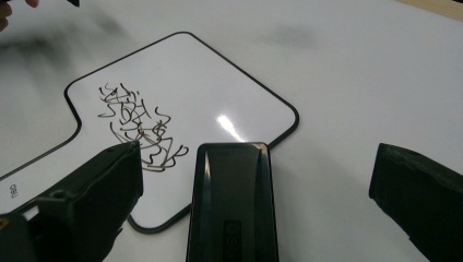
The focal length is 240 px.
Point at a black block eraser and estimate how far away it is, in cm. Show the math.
Pixel: (233, 201)
Edges: (192, 201), (273, 201)
Span in the image = 273 - 192 = 81 px
Physical span ≈ 4.7 cm
Depth = focal length × physical span / span in the image = 240 × 4.7 / 81 = 13.9 cm
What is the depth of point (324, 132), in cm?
19.8
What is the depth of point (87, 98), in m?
0.244
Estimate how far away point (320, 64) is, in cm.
25.0
